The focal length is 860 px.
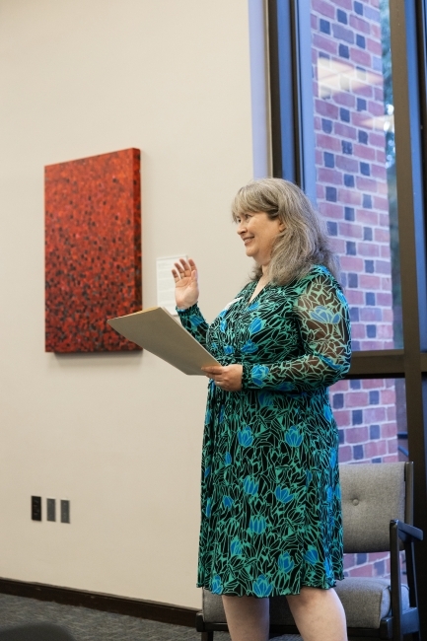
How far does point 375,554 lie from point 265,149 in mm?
1781

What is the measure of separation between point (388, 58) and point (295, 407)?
1.84 meters

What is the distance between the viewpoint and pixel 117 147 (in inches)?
165

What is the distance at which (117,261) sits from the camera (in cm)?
411

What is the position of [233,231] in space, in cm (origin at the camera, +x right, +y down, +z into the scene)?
(9, -39, 380)

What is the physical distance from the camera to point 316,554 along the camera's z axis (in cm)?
227

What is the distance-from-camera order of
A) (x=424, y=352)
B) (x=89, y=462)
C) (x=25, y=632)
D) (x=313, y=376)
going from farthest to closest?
1. (x=89, y=462)
2. (x=424, y=352)
3. (x=313, y=376)
4. (x=25, y=632)

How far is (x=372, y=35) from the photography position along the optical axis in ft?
11.7

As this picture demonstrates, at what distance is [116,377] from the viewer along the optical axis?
4.14 meters

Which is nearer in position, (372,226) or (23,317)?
(372,226)

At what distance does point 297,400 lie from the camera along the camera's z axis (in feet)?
7.66

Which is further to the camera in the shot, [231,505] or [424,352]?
[424,352]

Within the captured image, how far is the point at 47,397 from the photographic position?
4418 mm

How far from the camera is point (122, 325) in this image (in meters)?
2.36

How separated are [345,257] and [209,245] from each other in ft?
2.04

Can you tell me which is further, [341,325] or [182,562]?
[182,562]

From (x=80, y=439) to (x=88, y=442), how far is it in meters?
0.06

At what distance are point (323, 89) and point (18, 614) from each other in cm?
278

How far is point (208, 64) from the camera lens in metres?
3.87

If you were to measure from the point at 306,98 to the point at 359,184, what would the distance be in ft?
1.68

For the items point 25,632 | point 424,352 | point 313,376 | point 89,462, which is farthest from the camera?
point 89,462

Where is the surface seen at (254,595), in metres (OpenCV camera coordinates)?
(0.11, 0.72, 2.26)

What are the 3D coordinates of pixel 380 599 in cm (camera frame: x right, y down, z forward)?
(49, 82, 254)
